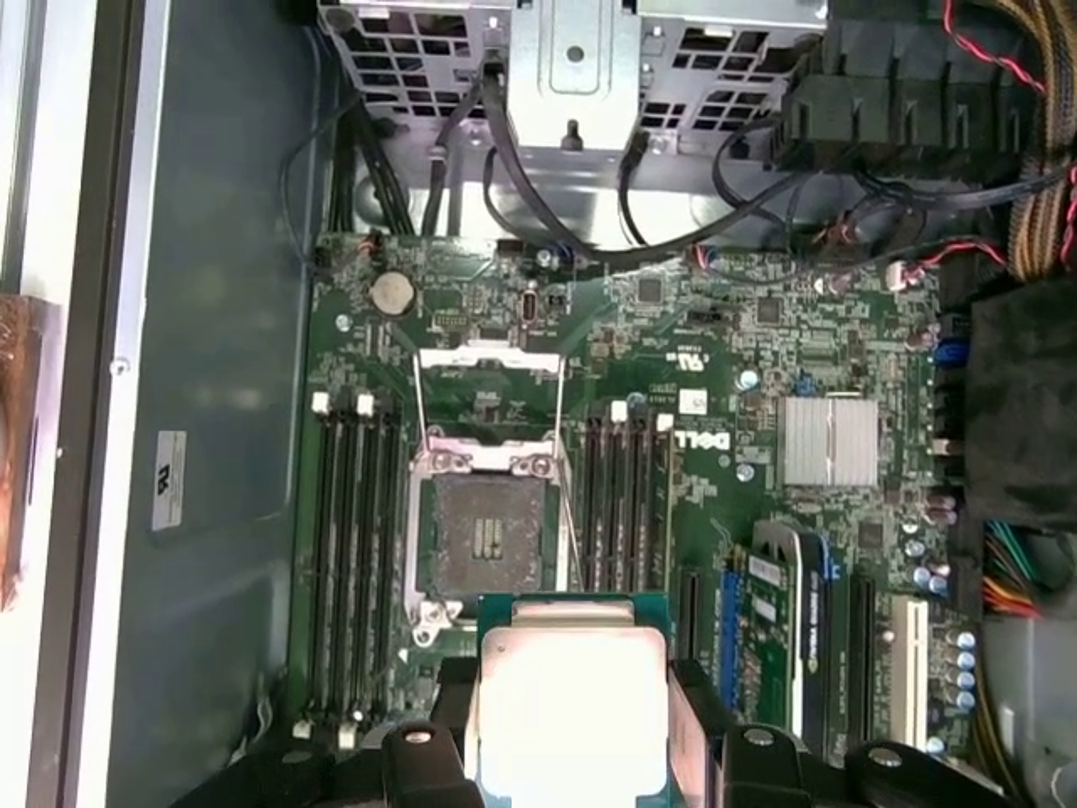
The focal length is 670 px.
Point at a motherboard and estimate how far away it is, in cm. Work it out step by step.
Location: (700, 428)
Edge pixels: (299, 489), (955, 516)
Apparent span = √((955 - 299)² + (516 - 489)²) = 657 px
Real span ≈ 30.7 cm
Depth = focal length × real span / apparent span = 670 × 30.7 / 657 = 31.3 cm
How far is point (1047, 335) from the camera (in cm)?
25.4
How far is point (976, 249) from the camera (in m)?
0.300
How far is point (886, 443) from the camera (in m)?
0.320
